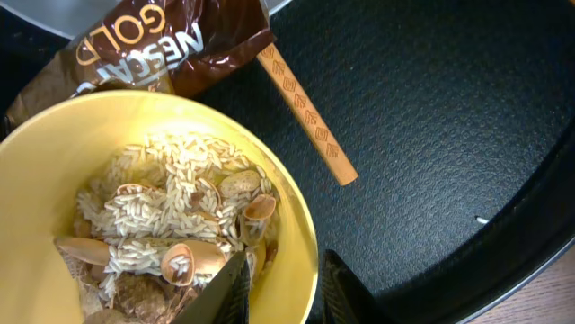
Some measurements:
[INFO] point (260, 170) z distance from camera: 0.137m
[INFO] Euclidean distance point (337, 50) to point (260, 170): 0.066m
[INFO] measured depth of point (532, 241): 0.141m
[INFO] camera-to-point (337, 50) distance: 0.135m
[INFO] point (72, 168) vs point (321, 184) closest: point (72, 168)
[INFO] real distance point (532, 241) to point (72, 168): 0.213m
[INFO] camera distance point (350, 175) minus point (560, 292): -0.054m
